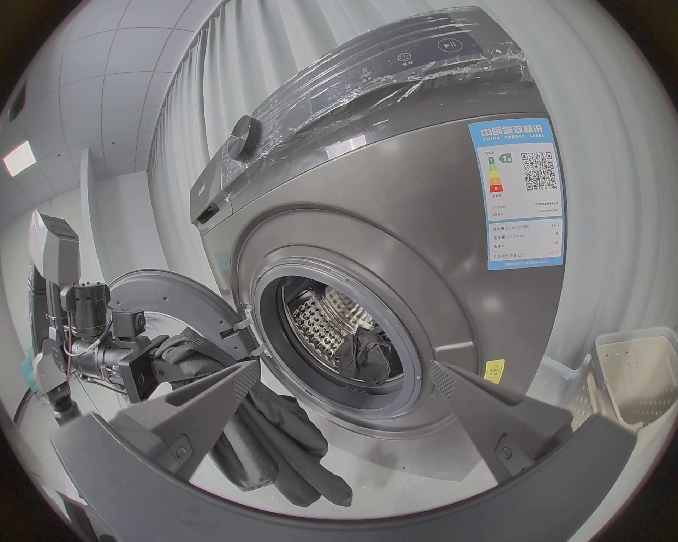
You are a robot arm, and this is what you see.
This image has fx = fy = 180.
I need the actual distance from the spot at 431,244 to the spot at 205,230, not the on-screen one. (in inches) 16.7 in
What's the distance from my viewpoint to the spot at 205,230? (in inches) 13.4 in
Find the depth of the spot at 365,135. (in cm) 12.7 cm
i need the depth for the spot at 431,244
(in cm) 13.7 cm
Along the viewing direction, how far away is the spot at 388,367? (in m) 0.354 m
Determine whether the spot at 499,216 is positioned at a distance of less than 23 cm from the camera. Yes
